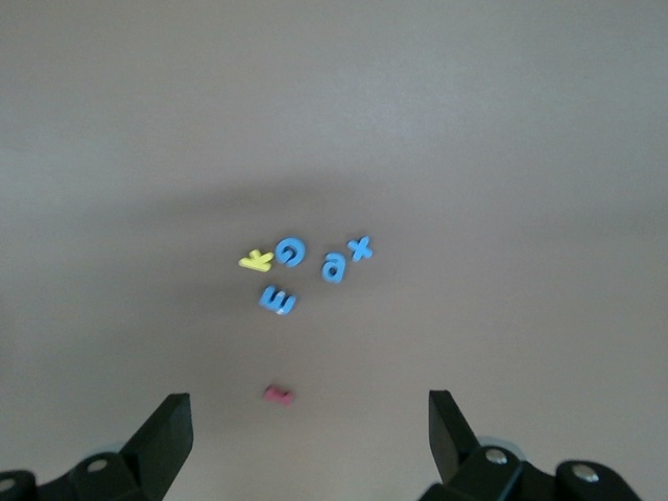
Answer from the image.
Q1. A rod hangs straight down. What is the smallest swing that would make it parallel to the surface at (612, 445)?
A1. Approx. 90 degrees

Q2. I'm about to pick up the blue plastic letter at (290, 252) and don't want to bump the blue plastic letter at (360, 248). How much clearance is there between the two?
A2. Approx. 4.8 centimeters

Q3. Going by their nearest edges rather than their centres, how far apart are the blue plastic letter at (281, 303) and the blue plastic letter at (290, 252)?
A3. Approx. 2.9 centimeters

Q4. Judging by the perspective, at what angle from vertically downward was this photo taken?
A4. Approx. 14 degrees

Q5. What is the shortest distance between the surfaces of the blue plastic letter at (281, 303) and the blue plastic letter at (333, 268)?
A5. Approx. 4.1 centimeters

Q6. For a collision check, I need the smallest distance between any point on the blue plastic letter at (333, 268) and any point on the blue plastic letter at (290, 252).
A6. Approx. 2.4 centimeters

